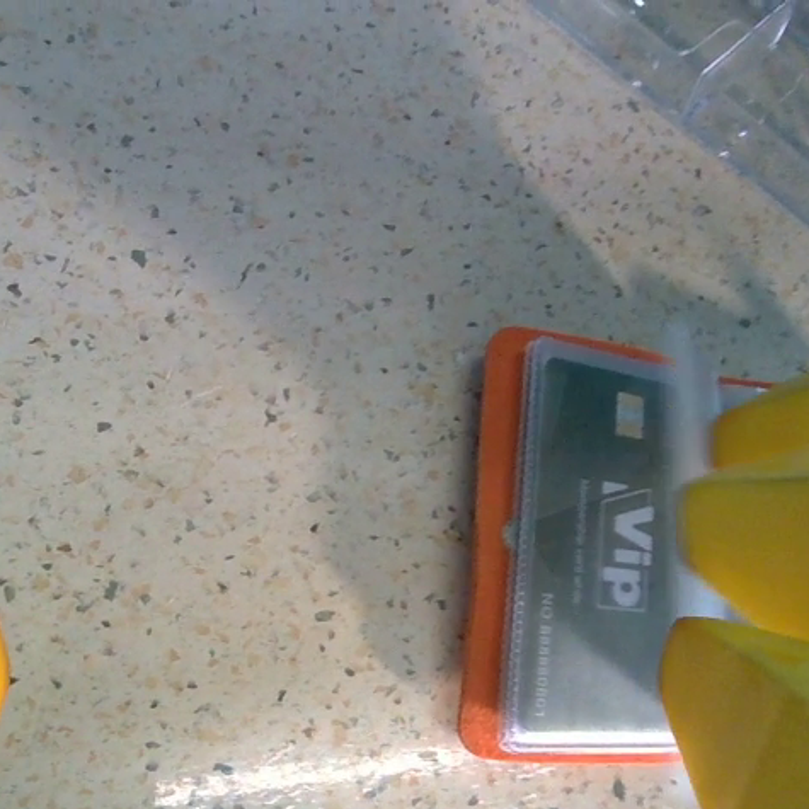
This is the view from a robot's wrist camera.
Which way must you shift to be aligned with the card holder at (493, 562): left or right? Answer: right
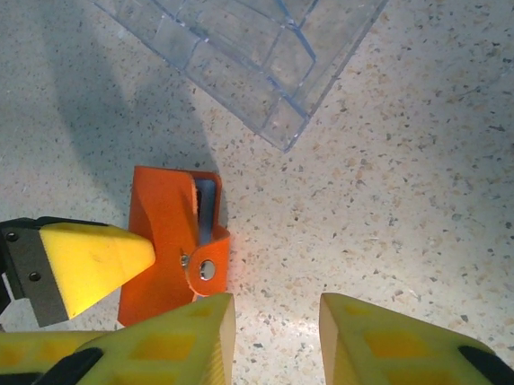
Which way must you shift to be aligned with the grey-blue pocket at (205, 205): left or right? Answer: left
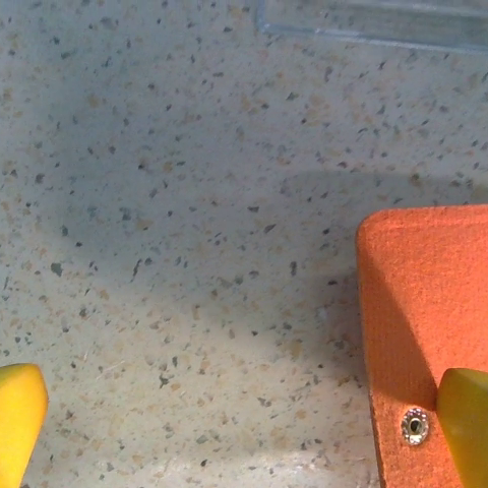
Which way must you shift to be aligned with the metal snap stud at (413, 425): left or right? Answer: right
